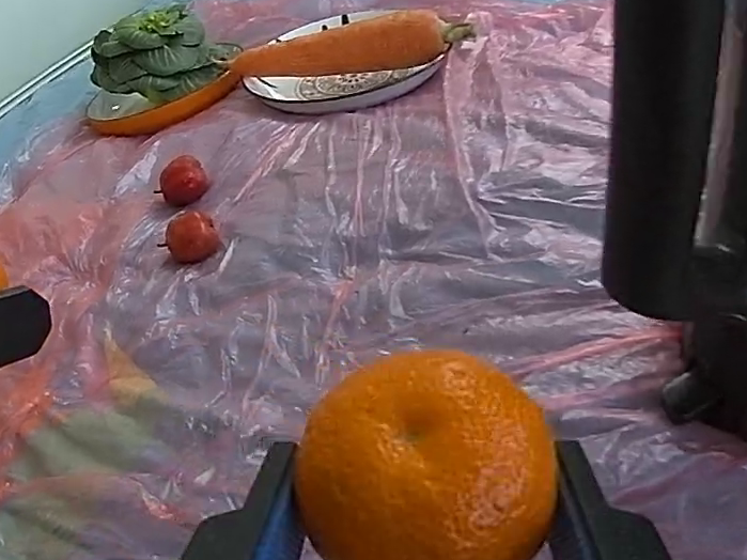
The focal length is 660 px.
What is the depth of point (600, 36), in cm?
53.5
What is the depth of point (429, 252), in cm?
35.4
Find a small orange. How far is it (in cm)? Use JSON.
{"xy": [428, 459], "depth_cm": 9.5}
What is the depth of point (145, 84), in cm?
55.8
